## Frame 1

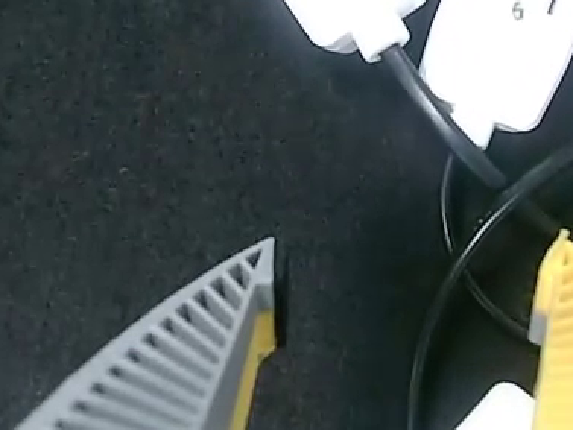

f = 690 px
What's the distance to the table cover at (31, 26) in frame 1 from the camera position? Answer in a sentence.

The table cover at (31, 26) in frame 1 sits about 17.5 cm away.

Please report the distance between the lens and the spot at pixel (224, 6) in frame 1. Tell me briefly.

Approximately 17.3 cm.

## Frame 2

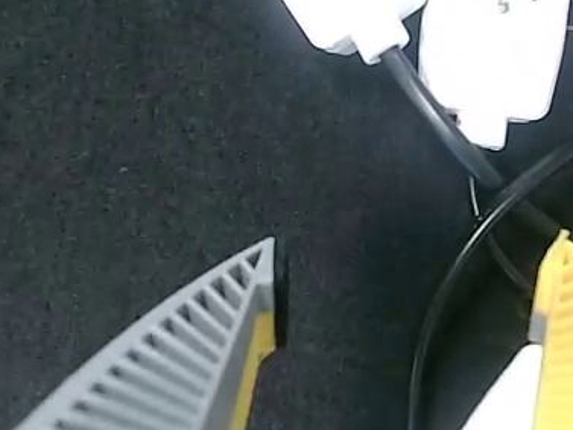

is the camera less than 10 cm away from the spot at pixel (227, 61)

Nope

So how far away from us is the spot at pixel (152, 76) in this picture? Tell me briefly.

Close to 17.2 cm.

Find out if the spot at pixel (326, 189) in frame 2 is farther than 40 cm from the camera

Nope

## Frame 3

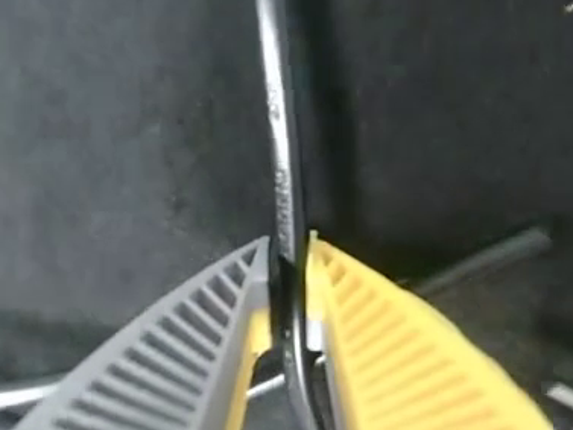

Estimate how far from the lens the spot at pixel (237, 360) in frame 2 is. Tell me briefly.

Around 10.3 cm.

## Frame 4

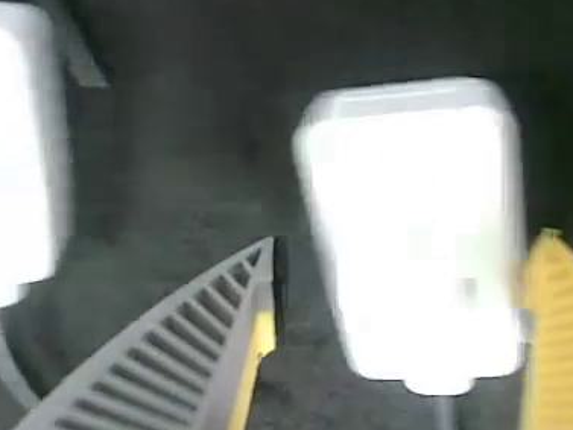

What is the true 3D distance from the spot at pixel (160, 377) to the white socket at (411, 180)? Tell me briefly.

Around 4.6 cm.

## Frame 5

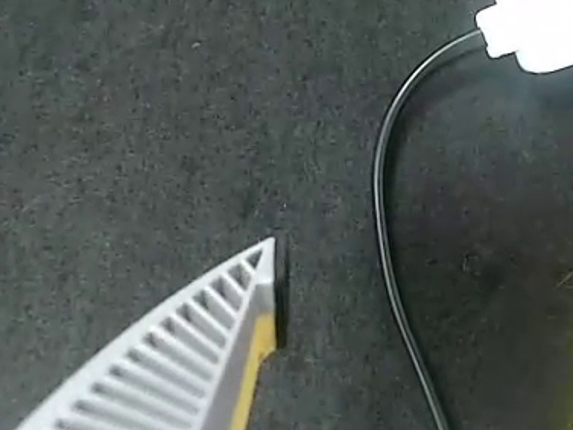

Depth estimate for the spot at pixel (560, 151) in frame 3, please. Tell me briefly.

11.0 cm from the camera.

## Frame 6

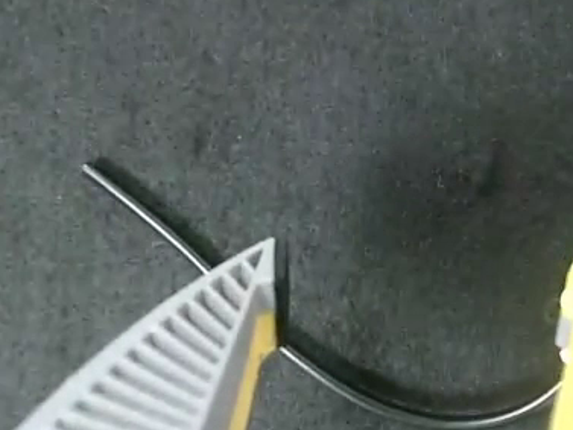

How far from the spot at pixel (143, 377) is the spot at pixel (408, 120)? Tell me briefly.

Straight line: 8.6 cm.

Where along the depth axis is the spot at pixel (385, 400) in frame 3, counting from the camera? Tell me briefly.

Close to 8.7 cm.

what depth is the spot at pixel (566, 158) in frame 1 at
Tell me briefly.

Around 15.5 cm.

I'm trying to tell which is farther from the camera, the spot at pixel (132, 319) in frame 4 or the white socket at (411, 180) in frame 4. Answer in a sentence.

I'd go with the spot at pixel (132, 319) in frame 4.

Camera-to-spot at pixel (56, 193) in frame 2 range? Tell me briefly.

Approximately 17.1 cm.

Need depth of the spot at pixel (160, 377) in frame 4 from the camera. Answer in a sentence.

The spot at pixel (160, 377) in frame 4 sits about 9.5 cm away.

